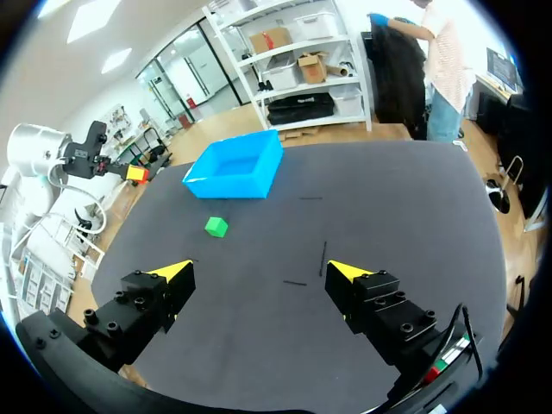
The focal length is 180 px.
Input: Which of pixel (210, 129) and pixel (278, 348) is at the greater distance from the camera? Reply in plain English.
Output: I'd go with pixel (210, 129).
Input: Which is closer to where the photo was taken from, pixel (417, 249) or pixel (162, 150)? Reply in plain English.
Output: Pixel (417, 249) is nearer the lens.
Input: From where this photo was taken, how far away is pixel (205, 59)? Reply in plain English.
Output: Pixel (205, 59) sits about 2.75 m away.
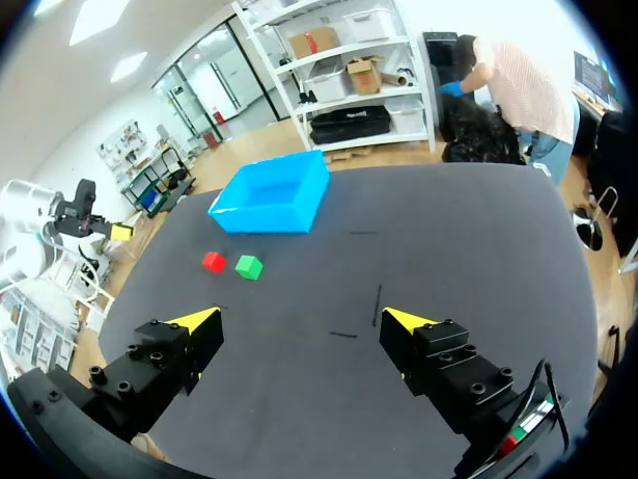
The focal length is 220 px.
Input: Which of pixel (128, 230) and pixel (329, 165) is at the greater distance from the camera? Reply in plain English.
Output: I'd go with pixel (329, 165).
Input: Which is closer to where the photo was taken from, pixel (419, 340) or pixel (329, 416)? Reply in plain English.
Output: Pixel (419, 340) is nearer the lens.
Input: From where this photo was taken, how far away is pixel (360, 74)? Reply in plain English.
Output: Pixel (360, 74) sits about 1.18 m away.
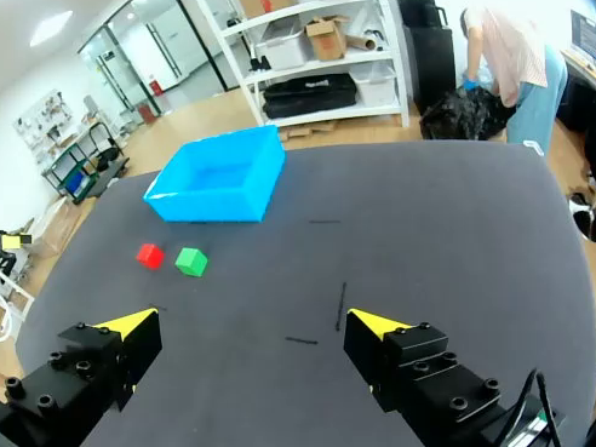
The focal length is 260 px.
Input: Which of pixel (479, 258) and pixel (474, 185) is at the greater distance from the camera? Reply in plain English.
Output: I'd go with pixel (474, 185).
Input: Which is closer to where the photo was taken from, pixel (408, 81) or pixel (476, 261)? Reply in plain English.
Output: Pixel (476, 261) is nearer the lens.
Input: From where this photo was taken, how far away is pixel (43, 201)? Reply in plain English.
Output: Pixel (43, 201) sits about 2.59 m away.
